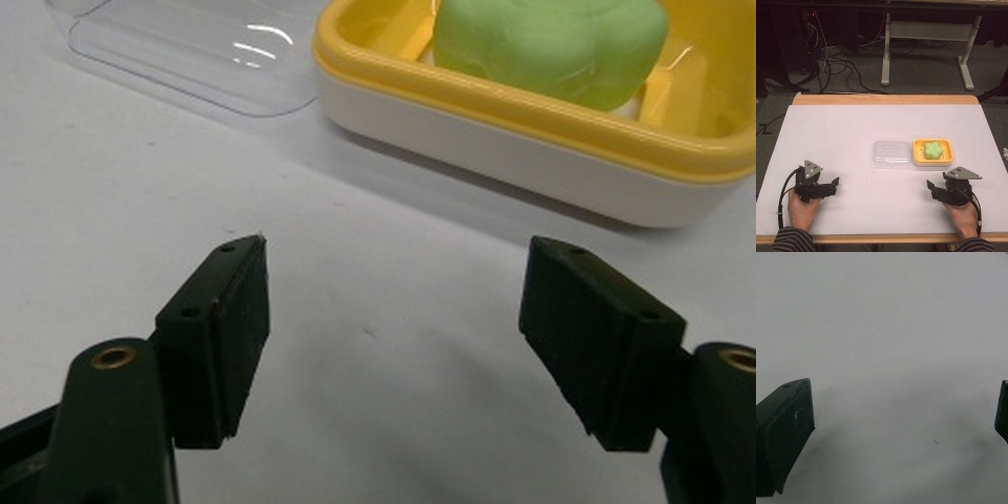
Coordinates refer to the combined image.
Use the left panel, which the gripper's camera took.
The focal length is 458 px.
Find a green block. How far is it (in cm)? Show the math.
Position in the image: (552, 40)
Edges: (433, 56), (658, 56)
Size in pixels = 658 - 433 = 225 px
Actual size ≈ 6.3 cm
Depth = focal length · actual size / size in pixels = 458 · 6.3 / 225 = 12.8 cm
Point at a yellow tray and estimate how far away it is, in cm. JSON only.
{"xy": [498, 135], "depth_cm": 12.6}
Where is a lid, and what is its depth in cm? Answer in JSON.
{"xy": [196, 49], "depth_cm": 19.7}
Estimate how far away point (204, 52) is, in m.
0.196
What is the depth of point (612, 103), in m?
0.138
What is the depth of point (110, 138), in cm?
16.9
